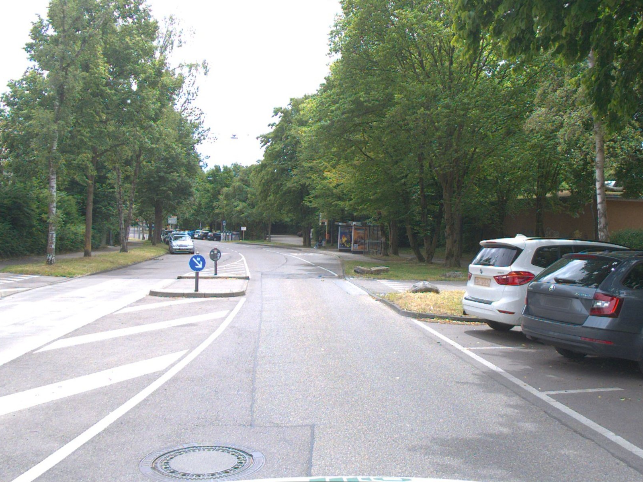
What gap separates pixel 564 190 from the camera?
34833 millimetres

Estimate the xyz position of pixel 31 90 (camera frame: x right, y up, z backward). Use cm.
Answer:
(-1114, 553, -2498)

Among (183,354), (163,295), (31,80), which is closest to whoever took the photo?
(183,354)

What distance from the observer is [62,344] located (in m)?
8.85

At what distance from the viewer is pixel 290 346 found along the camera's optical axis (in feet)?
29.6

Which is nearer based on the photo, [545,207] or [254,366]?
[254,366]

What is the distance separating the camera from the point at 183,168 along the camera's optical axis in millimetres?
55744

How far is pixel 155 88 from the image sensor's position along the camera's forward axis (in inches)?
1101

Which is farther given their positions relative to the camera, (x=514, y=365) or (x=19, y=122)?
(x=19, y=122)

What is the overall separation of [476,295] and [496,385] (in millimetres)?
4003

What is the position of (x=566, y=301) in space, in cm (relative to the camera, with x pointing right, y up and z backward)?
(295, -69, -780)

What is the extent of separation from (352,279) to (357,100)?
27.5 ft

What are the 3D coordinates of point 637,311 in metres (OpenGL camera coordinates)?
(3.59, -0.76, -7.35)

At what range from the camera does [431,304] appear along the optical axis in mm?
13301

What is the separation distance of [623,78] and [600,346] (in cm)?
677

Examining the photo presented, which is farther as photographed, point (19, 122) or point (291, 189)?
point (291, 189)

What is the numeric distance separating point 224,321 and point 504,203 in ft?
106

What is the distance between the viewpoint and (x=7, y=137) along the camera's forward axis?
86.1 ft

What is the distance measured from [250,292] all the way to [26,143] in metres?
14.9

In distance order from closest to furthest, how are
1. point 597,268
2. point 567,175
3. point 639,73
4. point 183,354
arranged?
point 597,268 → point 183,354 → point 639,73 → point 567,175

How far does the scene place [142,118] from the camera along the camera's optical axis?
27.1 m

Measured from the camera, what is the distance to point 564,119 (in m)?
18.3

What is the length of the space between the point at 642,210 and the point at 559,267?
1106 inches
